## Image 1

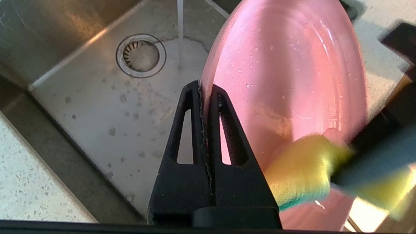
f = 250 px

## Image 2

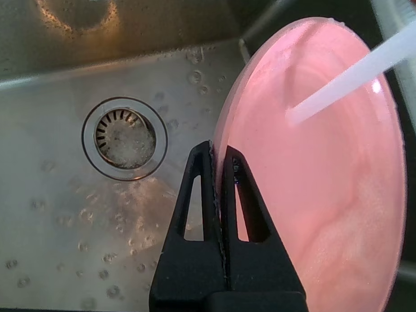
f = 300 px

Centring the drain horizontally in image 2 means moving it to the right.
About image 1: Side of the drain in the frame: left.
